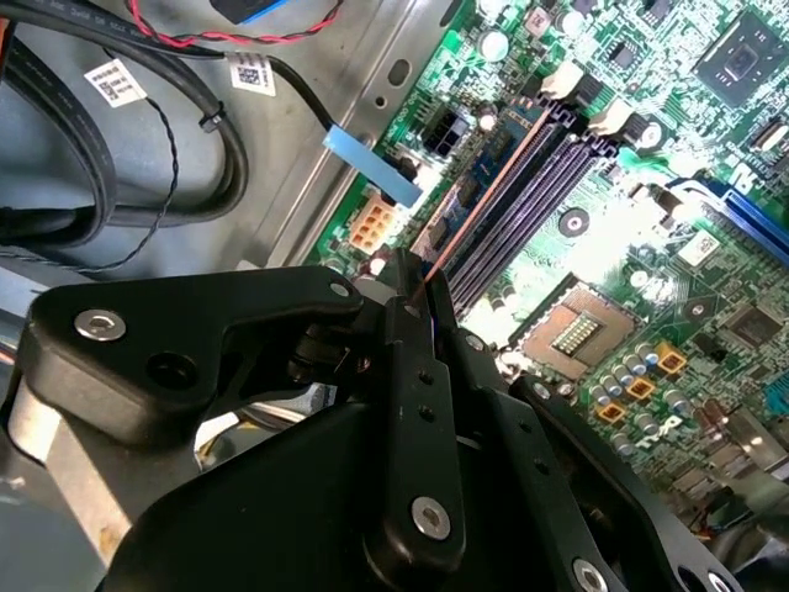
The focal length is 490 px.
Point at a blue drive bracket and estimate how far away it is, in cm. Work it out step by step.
Location: (338, 141)
Edges: (328, 132), (416, 201)
Size in the image = sqrt((416 - 328)^2 + (201 - 132)^2) = 112 px
Physical size ≈ 3.6 cm
Distance = focal length * physical size / size in the image = 490 * 3.6 / 112 = 15.8 cm
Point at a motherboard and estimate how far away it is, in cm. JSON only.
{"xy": [593, 147], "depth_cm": 15.9}
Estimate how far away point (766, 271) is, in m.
0.20
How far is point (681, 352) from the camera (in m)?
0.22
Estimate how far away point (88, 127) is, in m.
0.15
